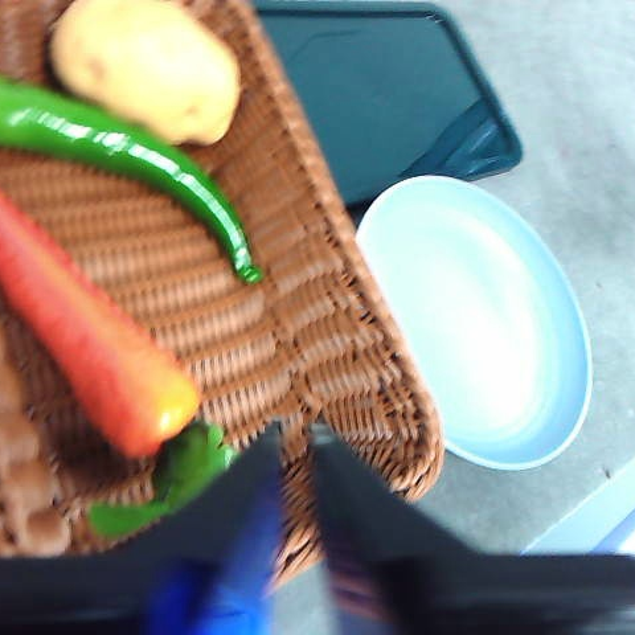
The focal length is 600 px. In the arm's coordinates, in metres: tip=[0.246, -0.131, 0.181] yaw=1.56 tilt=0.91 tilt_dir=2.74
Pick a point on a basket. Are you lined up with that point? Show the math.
Basket: pixel (373, 385)
Where the gripper would land, going straight down: (126, 546)
Error right in the image ≈ 0.102 m
Error up in the image ≈ 0.074 m
Image right, in the arm's axes = (cos(yaw), sin(yaw)) = (cos(1.56), sin(1.56)) = (0.011, 1.000)
Image up, in the arm's axes = (-sin(yaw), cos(yaw)) = (-1.000, 0.011)
Move = error right × image right + error up × image up = 0.102 × (0.011, 1.000) + 0.074 × (-1.000, 0.011) = (-0.073, 0.103) m
Goal = tip + move = (0.246, -0.131) + (-0.073, 0.103) = (0.173, -0.028) m
Distance to move = √((-0.073)² + 0.103²) = 0.126 m
Lined up (within 0.02 m)? 0.126 ≥ 0.02, so no
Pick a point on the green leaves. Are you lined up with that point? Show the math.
Green leaves: pixel (175, 470)
Where the gripper would land, going straight down: (126, 546)
Error right in the image ≈ 0.006 m
Error up in the image ≈ 0.024 m
Image right, in the arm's axes = (cos(yaw), sin(yaw)) = (cos(1.56), sin(1.56)) = (0.011, 1.000)
Image up, in the arm's axes = (-sin(yaw), cos(yaw)) = (-1.000, 0.011)
Move = error right × image right + error up × image up = 0.006 × (0.011, 1.000) + 0.024 × (-1.000, 0.011) = (-0.024, 0.006) m
Goal = tip + move = (0.246, -0.131) + (-0.024, 0.006) = (0.222, -0.125) m
Distance to move = √((-0.024)² + 0.006²) = 0.025 m
Lined up (within 0.02 m)? 0.025 ≥ 0.02, so no
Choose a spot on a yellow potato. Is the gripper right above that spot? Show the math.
Yellow potato: pixel (144, 66)
Where the gripper would land, going straight down: (126, 546)
Error right in the image ≈ -0.031 m (measured in the arm's xy plane; from this camera angle, the point appears right of the landing spot)
Error up in the image ≈ 0.204 m
Image right, in the arm's axes = (cos(yaw), sin(yaw)) = (cos(1.56), sin(1.56)) = (0.011, 1.000)
Image up, in the arm's axes = (-sin(yaw), cos(yaw)) = (-1.000, 0.011)
Move = error right × image right + error up × image up = -0.031 × (0.011, 1.000) + 0.204 × (-1.000, 0.011) = (-0.204, -0.029) m
Goal = tip + move = (0.246, -0.131) + (-0.204, -0.029) = (0.042, -0.160) m
Distance to move = √((-0.204)² + (-0.029)²) = 0.206 m
Lined up (within 0.02 m)? 0.206 ≥ 0.02, so no
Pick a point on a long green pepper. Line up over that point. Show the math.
Long green pepper: pixel (115, 144)
Where the gripper would land, going straight down: (126, 546)
Error right in the image ≈ -0.036 m
Error up in the image ≈ 0.177 m
Image right, in the arm's axes = (cos(yaw), sin(yaw)) = (cos(1.56), sin(1.56)) = (0.011, 1.000)
Image up, in the arm's axes = (-sin(yaw), cos(yaw)) = (-1.000, 0.011)
Move = error right × image right + error up × image up = -0.036 × (0.011, 1.000) + 0.177 × (-1.000, 0.011) = (-0.177, -0.034) m
Goal = tip + move = (0.246, -0.131) + (-0.177, -0.034) = (0.069, -0.165) m
Distance to move = √((-0.177)² + (-0.034)²) = 0.180 m
Lined up before moving (within 0.02 m)? 0.180 ≥ 0.02, so no
